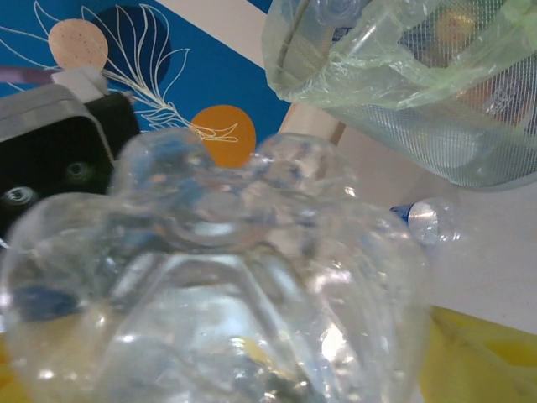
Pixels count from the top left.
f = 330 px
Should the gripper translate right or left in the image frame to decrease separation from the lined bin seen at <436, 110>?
Right
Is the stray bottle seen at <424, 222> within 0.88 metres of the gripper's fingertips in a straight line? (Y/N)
Y
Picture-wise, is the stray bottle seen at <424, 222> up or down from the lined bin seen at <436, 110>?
Down
